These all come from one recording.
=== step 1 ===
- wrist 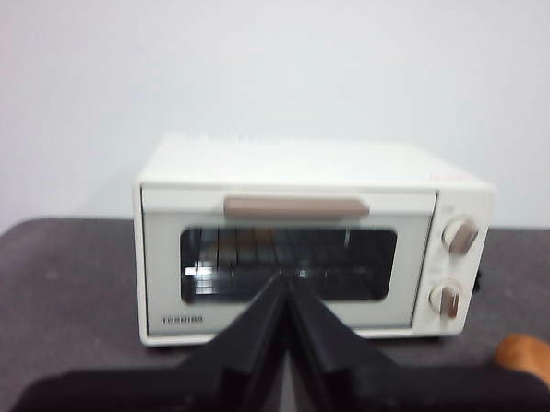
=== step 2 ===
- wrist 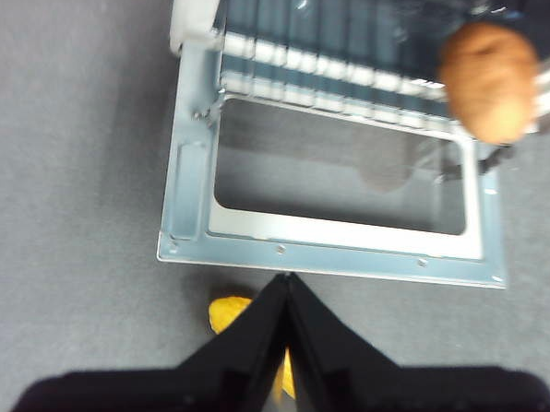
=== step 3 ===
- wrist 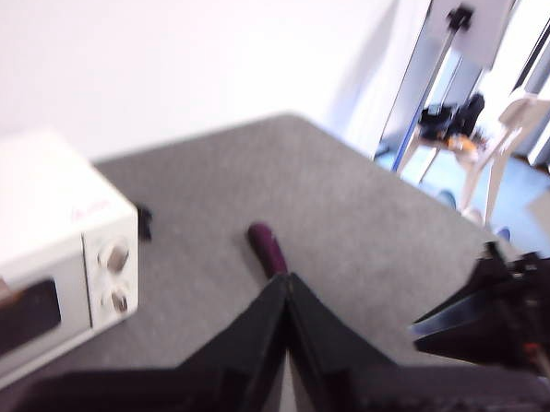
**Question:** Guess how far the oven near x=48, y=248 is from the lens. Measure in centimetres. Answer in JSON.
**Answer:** {"estimate_cm": 41.3}

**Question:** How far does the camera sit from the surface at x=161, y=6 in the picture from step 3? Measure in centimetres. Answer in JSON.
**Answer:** {"estimate_cm": 75.9}

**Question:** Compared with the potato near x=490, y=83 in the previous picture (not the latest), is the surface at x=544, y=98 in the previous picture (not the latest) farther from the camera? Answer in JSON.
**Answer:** {"estimate": true}

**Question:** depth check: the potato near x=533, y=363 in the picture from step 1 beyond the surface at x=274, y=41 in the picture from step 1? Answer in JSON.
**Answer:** {"estimate": false}

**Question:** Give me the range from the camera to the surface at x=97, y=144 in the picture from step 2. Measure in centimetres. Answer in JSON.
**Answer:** {"estimate_cm": 32.4}

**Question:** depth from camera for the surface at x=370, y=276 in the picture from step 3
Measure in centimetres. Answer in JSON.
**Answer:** {"estimate_cm": 75.0}

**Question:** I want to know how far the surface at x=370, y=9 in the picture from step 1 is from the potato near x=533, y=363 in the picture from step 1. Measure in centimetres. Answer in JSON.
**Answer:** {"estimate_cm": 58.0}

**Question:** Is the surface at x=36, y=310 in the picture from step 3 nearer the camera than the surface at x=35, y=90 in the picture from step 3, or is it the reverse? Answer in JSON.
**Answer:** {"estimate": "surface at x=36, y=310 in the picture from step 3"}

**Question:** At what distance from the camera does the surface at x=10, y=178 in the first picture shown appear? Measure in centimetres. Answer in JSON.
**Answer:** {"estimate_cm": 76.6}

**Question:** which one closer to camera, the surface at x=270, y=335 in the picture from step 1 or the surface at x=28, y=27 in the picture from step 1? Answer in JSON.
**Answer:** {"estimate": "surface at x=270, y=335 in the picture from step 1"}

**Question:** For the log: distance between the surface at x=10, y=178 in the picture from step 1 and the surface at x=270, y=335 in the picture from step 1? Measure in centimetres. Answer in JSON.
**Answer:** {"estimate_cm": 82.5}

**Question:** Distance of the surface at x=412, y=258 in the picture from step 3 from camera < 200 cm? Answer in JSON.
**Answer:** {"estimate": true}

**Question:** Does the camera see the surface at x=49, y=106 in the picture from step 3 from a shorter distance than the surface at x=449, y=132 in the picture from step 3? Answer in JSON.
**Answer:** {"estimate": true}

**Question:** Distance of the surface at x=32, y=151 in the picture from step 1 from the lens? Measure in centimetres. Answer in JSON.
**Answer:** {"estimate_cm": 75.3}

